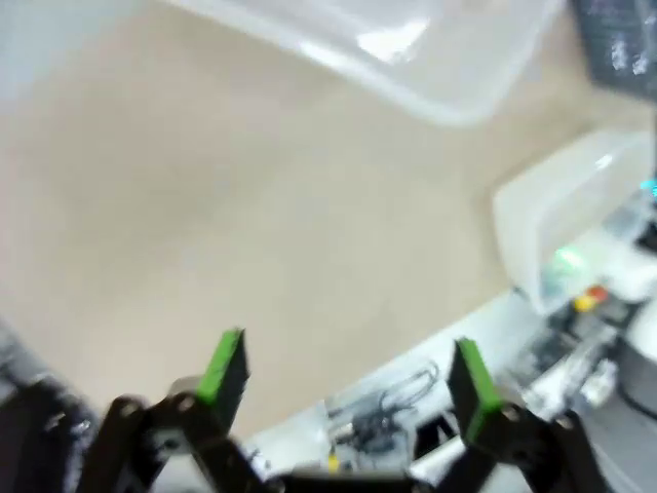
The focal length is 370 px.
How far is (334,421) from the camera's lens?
760 millimetres

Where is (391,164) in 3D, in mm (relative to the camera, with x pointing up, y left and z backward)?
(102, -74, -423)

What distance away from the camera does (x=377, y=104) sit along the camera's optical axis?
1.262 feet

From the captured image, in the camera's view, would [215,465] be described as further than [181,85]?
No

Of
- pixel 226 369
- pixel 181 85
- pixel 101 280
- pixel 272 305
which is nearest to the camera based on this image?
pixel 226 369

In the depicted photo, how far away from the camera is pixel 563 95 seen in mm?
451

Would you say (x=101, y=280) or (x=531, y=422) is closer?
(x=531, y=422)

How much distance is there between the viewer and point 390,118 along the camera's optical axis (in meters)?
0.397

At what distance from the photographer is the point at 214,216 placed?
15.29 inches

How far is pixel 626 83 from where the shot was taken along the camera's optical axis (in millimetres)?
382

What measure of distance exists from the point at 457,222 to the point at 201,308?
356 mm

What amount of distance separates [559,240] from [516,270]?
7.12 inches

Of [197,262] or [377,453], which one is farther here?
[377,453]

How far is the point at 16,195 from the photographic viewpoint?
30.2 cm

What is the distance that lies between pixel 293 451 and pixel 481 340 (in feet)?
1.770

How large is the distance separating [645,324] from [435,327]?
444 mm

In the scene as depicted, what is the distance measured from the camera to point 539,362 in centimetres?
100.0

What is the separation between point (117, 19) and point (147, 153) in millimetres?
144

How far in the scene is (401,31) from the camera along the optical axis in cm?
35.2

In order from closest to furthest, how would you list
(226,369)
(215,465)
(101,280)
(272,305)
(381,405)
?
1. (215,465)
2. (226,369)
3. (101,280)
4. (272,305)
5. (381,405)

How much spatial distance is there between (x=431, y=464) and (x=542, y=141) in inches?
34.35

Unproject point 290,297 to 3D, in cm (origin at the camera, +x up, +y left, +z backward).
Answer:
(-5.7, 4.8, -46.4)

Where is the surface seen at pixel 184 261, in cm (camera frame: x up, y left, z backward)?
(-1.1, 16.4, -40.1)
